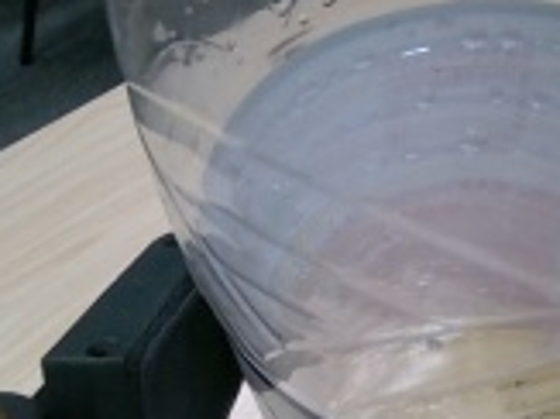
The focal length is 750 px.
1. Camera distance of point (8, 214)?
49.9 cm, roughly.
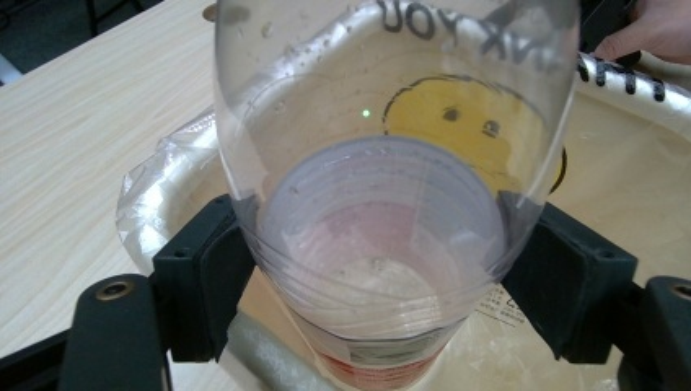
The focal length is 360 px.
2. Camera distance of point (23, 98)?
35.4 cm, roughly.
